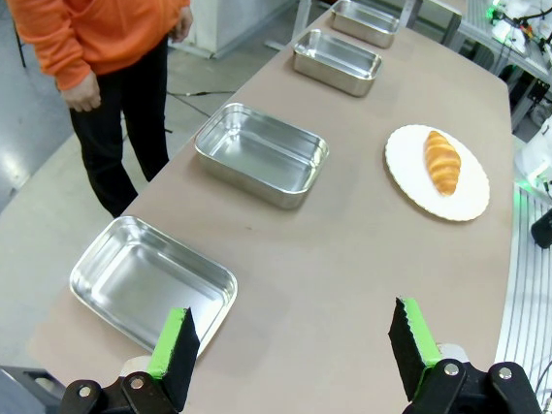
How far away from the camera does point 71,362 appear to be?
1.148ft

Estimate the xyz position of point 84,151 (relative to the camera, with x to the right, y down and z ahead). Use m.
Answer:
(-0.608, -0.181, 1.001)

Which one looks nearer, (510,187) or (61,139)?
(510,187)

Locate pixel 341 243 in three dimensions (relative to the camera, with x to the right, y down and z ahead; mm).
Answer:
(96, 53, 504)

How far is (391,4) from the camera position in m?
2.94

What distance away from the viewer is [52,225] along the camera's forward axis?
137.0cm

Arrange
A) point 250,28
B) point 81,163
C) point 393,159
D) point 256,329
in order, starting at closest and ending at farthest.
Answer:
point 256,329 < point 393,159 < point 81,163 < point 250,28

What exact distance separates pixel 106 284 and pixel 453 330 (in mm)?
491

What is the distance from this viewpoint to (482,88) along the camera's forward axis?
0.84 meters

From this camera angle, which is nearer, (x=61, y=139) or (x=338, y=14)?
(x=338, y=14)

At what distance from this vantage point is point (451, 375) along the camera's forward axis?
8.8cm

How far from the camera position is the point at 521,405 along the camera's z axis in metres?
0.07

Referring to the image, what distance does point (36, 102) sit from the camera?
69.32 inches

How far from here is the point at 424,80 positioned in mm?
794

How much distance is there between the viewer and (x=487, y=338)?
44.8 cm

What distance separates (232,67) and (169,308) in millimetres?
1972

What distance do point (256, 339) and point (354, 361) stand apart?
0.13 m

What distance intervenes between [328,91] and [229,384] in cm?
57.7

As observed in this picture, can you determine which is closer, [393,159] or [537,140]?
[393,159]

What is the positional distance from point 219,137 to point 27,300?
1.23 meters

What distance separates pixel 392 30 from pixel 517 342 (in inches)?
34.08

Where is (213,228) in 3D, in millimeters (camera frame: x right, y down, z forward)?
(-87, 30, 488)

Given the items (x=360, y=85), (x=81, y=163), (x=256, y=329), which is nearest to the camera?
(x=256, y=329)
